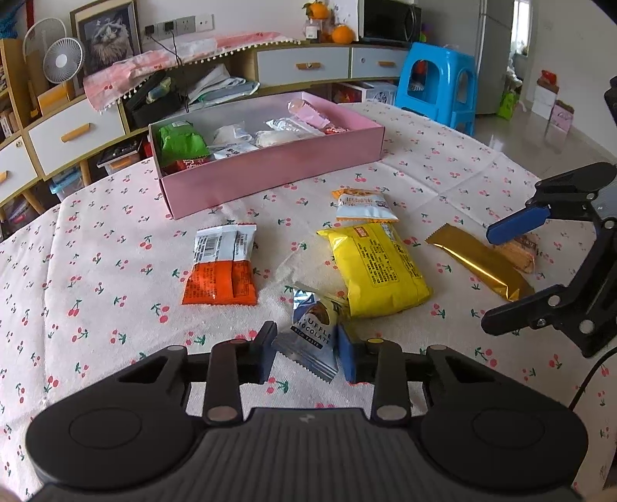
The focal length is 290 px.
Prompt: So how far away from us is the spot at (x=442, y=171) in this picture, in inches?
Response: roughly 12.4 in

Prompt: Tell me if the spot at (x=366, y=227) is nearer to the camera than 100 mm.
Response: no

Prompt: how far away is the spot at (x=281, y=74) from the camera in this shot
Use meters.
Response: roughly 0.997 m

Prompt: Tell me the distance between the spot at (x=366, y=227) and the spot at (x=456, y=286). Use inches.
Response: roughly 3.2 in

